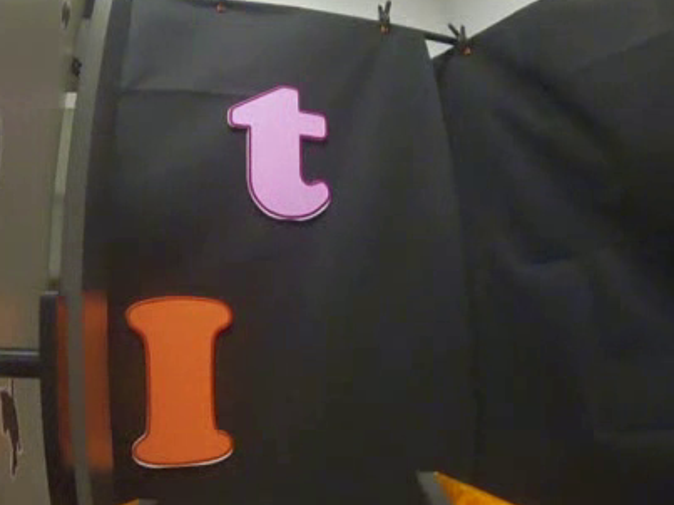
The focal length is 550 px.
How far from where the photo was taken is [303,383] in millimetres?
840

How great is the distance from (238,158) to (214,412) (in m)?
0.48

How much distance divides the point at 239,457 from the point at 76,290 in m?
0.58

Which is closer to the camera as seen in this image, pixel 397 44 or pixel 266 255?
pixel 266 255

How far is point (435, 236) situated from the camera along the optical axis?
3.213ft

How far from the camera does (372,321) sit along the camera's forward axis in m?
0.90

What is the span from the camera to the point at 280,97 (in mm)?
949

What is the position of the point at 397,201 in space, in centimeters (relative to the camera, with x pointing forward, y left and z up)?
(97.2, -11.1, 10.6)

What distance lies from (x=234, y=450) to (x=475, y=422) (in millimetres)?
444

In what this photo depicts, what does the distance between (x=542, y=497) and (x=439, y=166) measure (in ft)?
2.36

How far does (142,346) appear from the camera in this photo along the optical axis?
0.76 m

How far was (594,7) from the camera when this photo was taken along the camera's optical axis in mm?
804

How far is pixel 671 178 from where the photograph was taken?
693 mm

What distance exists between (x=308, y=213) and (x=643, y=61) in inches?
25.72

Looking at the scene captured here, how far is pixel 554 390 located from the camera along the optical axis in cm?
81.7

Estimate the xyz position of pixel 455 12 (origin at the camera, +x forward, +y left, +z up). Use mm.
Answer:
(1666, -434, 943)

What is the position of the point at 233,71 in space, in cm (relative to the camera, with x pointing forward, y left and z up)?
(93.9, 18.7, 38.9)

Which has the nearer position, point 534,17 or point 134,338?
point 134,338

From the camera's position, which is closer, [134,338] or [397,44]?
[134,338]

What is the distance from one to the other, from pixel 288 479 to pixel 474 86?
3.060 ft

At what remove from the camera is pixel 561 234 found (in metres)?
0.86
